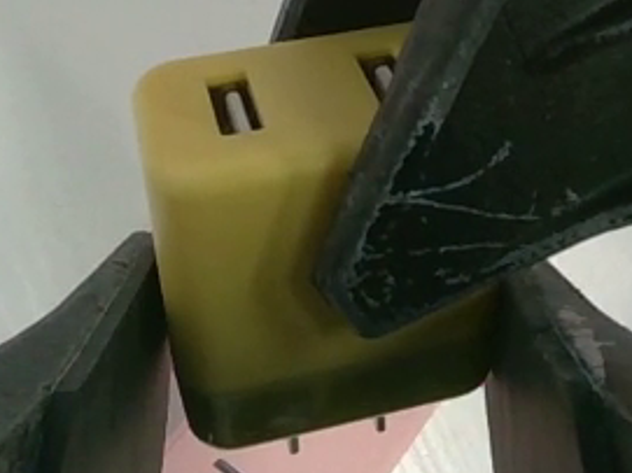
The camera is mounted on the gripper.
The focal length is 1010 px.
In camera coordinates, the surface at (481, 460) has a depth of 27 centimetres.
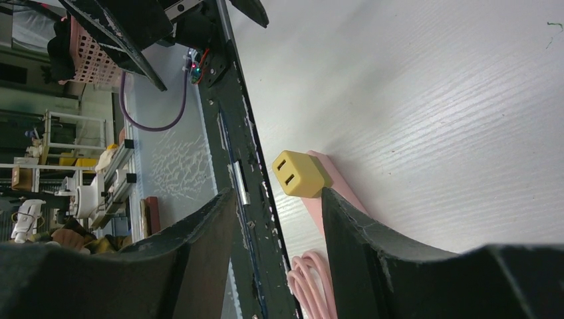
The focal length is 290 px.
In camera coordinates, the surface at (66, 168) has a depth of 367 centimetres.
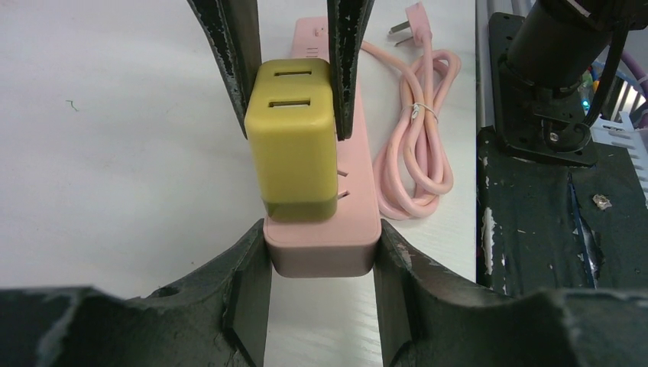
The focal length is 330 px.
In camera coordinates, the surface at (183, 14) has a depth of 33 centimetres.
